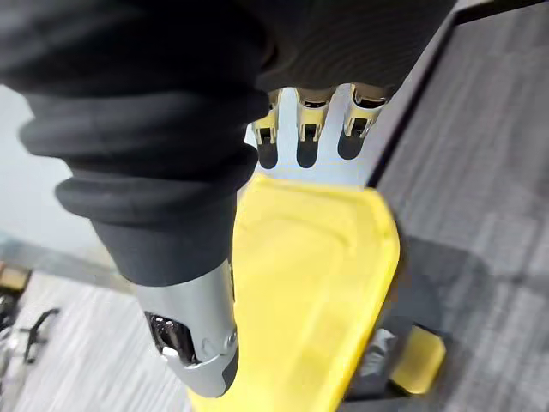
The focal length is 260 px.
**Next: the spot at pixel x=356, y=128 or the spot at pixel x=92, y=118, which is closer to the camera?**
spot at pixel x=92, y=118

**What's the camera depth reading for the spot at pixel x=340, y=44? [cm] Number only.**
6.9

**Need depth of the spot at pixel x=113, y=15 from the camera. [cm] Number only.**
3.5

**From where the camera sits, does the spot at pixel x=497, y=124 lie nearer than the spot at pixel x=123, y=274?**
nope

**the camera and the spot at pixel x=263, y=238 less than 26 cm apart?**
nope

